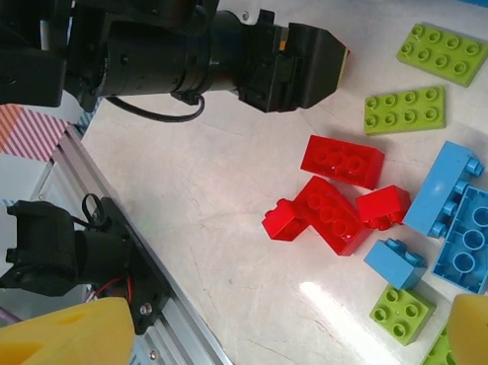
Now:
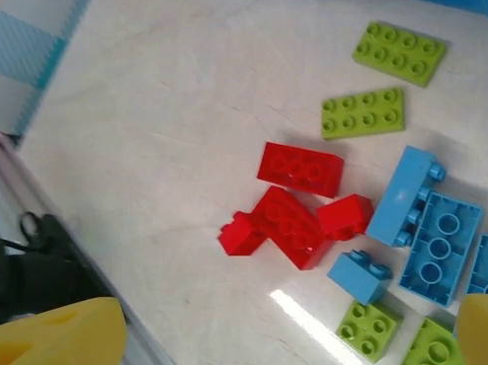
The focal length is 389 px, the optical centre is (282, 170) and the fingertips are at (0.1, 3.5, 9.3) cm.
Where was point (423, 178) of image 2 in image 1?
[460, 172]
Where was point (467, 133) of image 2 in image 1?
out of view
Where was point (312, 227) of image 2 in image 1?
[351, 216]
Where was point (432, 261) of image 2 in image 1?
[466, 252]
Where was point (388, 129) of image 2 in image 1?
[429, 126]
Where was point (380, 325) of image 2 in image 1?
[413, 309]
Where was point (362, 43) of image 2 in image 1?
[406, 44]
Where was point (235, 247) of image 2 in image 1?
[278, 231]
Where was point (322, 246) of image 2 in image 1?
[360, 233]
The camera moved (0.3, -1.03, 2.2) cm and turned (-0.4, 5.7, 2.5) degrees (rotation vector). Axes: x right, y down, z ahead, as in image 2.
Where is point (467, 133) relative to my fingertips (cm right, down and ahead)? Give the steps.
Same point in image 1: out of view, so can't triangulate
Estimated depth ≈ 26.1 cm
Right of the camera = (x - centre x) * depth / focal length = (467 - 282) * 26.1 / 389 = 12.4 cm
Down from the camera = (y - centre y) * depth / focal length = (133 - 170) * 26.1 / 389 = -2.5 cm
From the fingertips = (right, down, depth) - fingertips = (12.4, -2.5, 26.1) - (0.1, 3.5, 9.3) = (12.3, -6.0, 16.8) cm
Between the fingers? no
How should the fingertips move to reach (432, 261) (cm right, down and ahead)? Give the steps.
Same point in image 1: (466, 252)
Lens distortion: small
Corrected for the turn = (466, 252) rotated by (0.4, -5.7, -2.5) degrees = (424, 239)
Shift in y = 239 - 261 = -22 px
Pixels from centre = 239 - 170 = 69 px
Depth = (focal length * move down - pixels from centre * move ahead) / shift = (389 * (-1.03) - 69 * 2.2) / (-22) = (-400.67 - 151.8) / (-22) = -552.47 / (-22) = 25.1 cm
Right of the camera = (x - centre x) * depth / focal length = (432 - 282) * 25.1 / 389 = 9.7 cm
Down from the camera = (y - centre y) * depth / focal length = (261 - 170) * 25.1 / 389 = 5.9 cm
From the fingertips = (right, down, depth) - fingertips = (9.7, 5.9, 25.1) - (0.1, 3.5, 9.3) = (9.6, 2.4, 15.8) cm
Between the fingers? no
